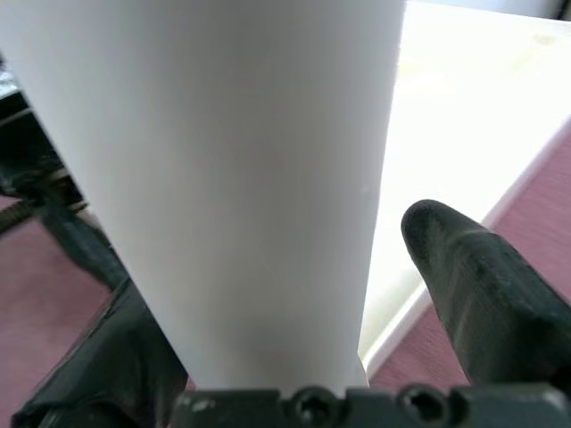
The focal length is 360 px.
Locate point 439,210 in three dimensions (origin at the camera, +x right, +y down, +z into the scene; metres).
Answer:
(0.038, 0.000, 0.089)

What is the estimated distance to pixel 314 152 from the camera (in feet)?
0.15

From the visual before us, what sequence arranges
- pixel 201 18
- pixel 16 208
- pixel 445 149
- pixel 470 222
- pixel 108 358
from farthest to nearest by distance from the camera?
pixel 445 149, pixel 16 208, pixel 470 222, pixel 108 358, pixel 201 18

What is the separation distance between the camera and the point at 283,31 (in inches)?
1.45

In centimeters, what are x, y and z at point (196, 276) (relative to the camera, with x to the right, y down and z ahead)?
(-1.4, 1.1, 5.9)

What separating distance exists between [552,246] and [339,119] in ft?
0.67

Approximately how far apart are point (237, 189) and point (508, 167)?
26.1 centimetres

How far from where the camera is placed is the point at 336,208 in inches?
2.05

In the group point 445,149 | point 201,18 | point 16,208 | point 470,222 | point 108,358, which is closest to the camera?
point 201,18

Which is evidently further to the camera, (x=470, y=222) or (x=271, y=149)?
(x=470, y=222)

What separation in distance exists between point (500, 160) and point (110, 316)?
0.27 meters

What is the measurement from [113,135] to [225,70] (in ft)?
0.06

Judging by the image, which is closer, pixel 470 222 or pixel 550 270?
pixel 470 222

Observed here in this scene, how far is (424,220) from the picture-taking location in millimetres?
91

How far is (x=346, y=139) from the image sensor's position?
0.05 metres

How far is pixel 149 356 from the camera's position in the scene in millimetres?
63

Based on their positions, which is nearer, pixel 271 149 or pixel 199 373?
pixel 271 149

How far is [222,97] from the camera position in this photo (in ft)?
0.14

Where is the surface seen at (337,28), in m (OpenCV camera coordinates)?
(0.005, -0.019, 0.037)

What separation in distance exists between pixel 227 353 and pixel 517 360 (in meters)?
0.05

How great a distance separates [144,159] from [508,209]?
22.6cm

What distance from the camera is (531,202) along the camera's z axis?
0.727ft

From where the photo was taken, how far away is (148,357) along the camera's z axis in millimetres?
63
